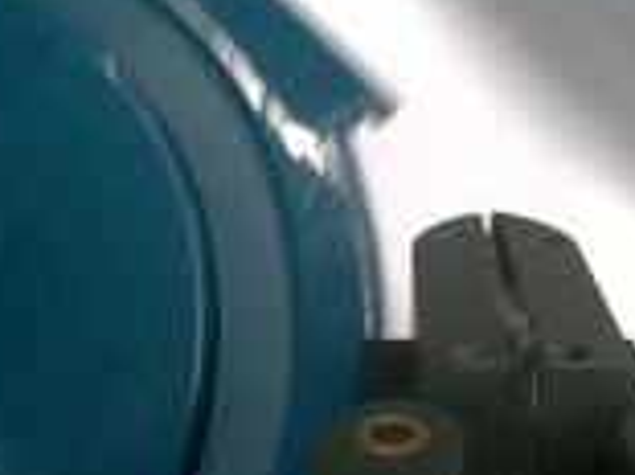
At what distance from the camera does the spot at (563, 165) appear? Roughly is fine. 18 cm from the camera.
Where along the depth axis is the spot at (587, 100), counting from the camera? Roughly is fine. 18 cm.
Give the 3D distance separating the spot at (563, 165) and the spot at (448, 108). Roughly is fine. 3 cm or so.
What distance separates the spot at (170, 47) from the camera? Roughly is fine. Depth: 12 cm.
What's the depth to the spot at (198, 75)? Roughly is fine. The spot at (198, 75) sits about 12 cm away.
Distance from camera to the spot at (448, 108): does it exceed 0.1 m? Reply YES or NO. YES.
